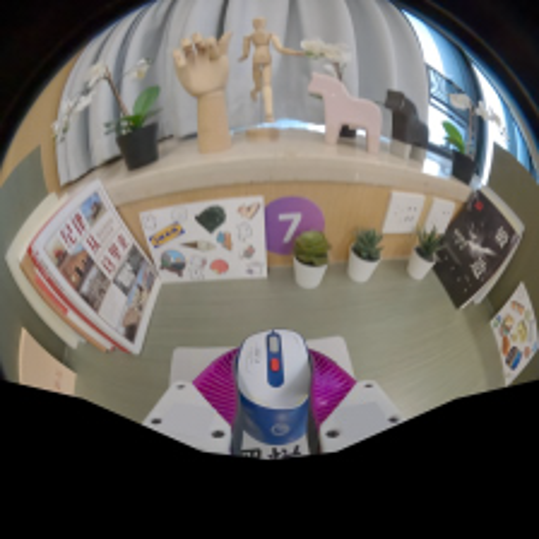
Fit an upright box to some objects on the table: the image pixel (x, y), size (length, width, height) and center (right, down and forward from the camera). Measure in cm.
- small potted succulent: [311, 249]; [5.6, 3.8, 9.3]; [6.6, -0.8, 34.2] cm

